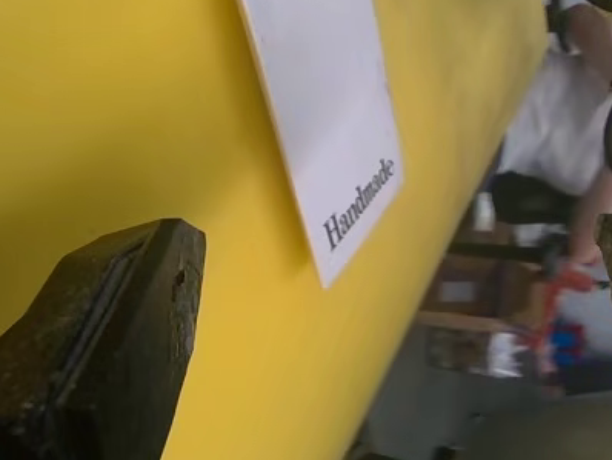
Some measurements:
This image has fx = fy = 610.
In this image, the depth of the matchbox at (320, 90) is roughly 16.3 cm.
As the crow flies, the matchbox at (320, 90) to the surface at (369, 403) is 11.1 cm.
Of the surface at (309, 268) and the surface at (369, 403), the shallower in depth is the surface at (309, 268).
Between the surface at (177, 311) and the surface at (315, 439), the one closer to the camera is the surface at (177, 311).
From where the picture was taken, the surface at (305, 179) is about 16.0 cm away.
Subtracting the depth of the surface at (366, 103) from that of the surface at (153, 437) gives -10.8 cm.
